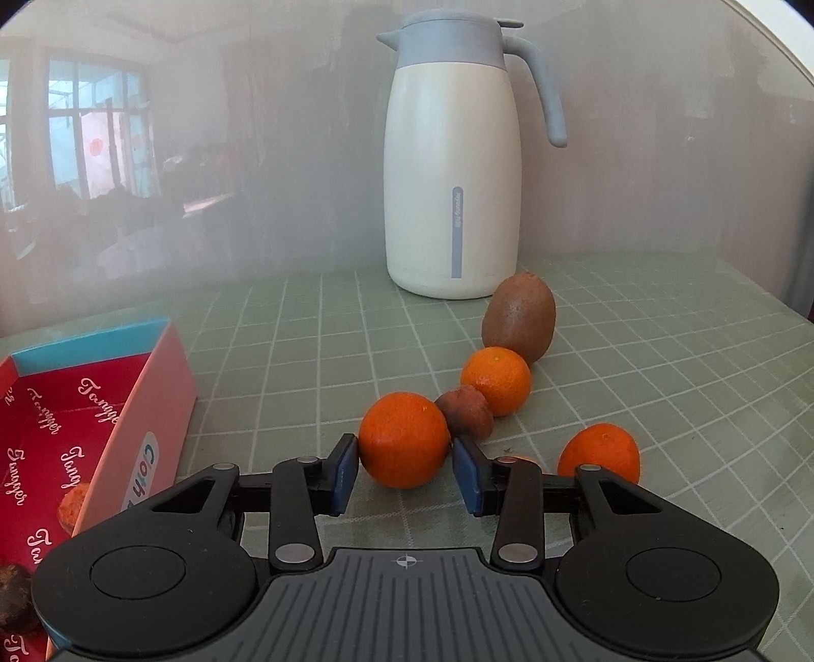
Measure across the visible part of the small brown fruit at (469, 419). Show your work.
Actual size ~ 2.7 cm
Edge pixels: (454, 389), (481, 440)
Size in the image = sqrt((481 - 454)**2 + (440 - 389)**2) = 58 px
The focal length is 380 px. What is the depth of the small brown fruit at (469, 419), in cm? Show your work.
Distance from the camera = focal length * actual size / size in the image = 380 * 2.7 / 58 = 17.7 cm
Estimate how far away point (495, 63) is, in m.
0.24
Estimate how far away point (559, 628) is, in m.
0.04
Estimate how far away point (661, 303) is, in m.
0.33
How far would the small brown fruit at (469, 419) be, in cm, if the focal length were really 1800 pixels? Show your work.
Distance from the camera = focal length * actual size / size in the image = 1800 * 2.7 / 58 = 83.8 cm
